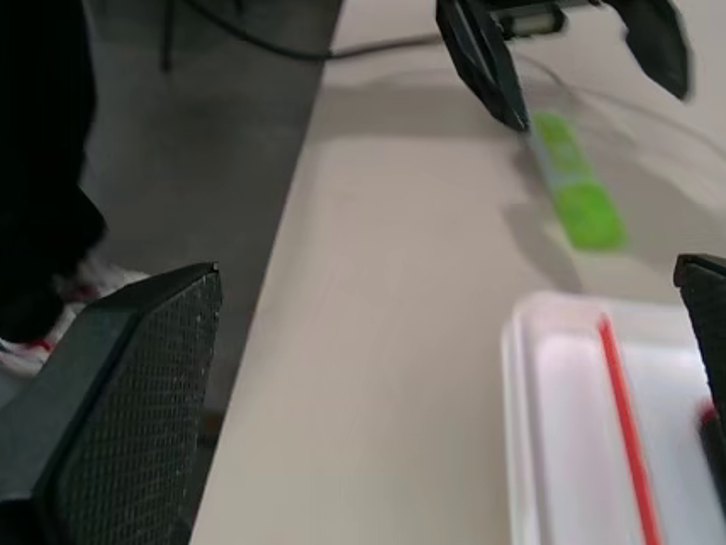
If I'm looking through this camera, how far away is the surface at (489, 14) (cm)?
It's about 27.0 cm away.
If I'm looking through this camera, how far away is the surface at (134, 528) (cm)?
It's about 7.1 cm away.
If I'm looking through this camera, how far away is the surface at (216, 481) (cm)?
It's about 22.4 cm away.
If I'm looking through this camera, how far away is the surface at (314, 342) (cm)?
It's about 26.4 cm away.
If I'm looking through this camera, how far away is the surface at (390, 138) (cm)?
It's about 36.7 cm away.
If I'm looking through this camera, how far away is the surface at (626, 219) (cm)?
It's about 31.9 cm away.
